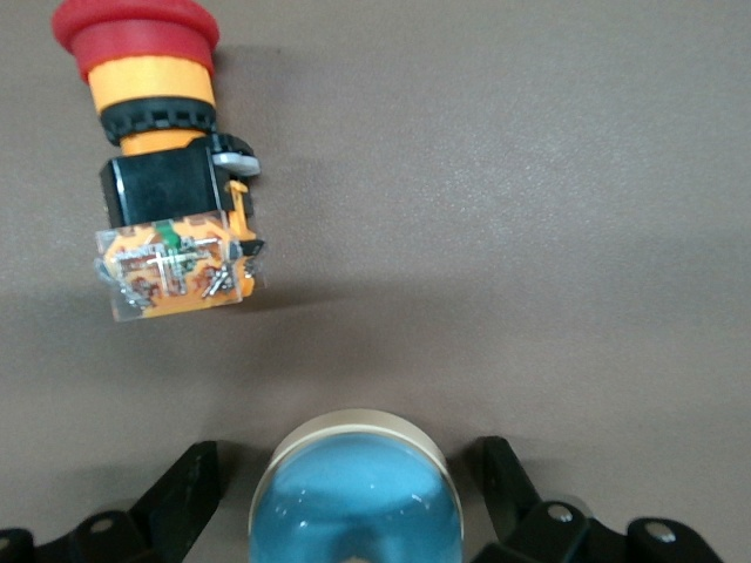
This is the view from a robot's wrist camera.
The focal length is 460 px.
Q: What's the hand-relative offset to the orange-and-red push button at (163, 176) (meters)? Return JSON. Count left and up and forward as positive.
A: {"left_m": 0.041, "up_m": 0.091, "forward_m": -0.045}
